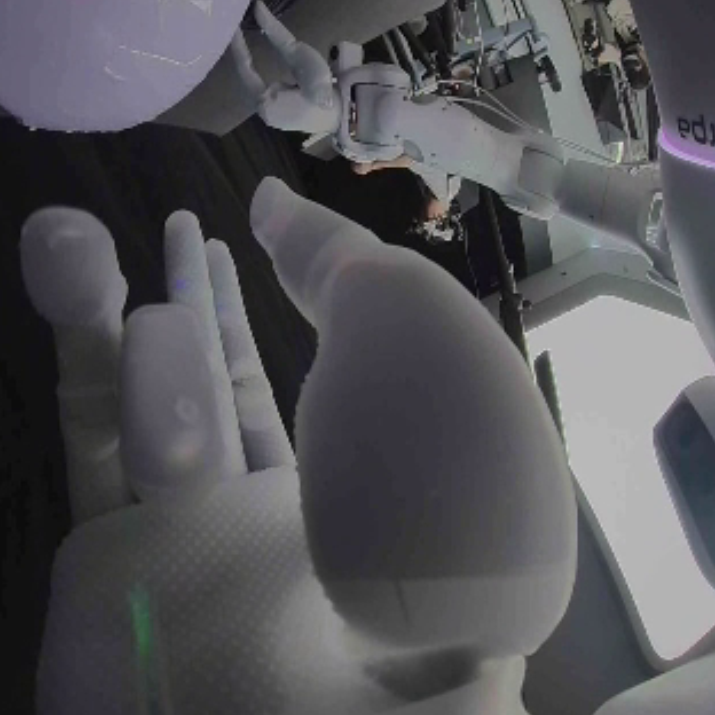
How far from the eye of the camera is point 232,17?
0.102 m

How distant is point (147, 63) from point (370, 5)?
51.3 cm

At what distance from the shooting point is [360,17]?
42.4 cm

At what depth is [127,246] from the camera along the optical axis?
0.641 metres

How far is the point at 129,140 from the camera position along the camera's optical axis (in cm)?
68.9

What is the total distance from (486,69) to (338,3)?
3.947 ft

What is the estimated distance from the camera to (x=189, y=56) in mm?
100

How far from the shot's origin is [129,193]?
670mm

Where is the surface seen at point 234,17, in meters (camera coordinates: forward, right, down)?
(0.105, -0.055, -0.134)

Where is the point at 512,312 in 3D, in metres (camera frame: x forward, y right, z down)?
(0.685, 0.367, -0.078)

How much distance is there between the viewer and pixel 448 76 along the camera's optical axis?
67.0 centimetres

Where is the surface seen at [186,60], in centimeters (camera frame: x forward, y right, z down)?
(10.1, -7.6, -11.2)

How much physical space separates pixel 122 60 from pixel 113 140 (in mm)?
914

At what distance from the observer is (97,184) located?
555mm

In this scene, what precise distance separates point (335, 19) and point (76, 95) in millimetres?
504

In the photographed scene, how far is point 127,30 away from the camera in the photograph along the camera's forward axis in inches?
2.64
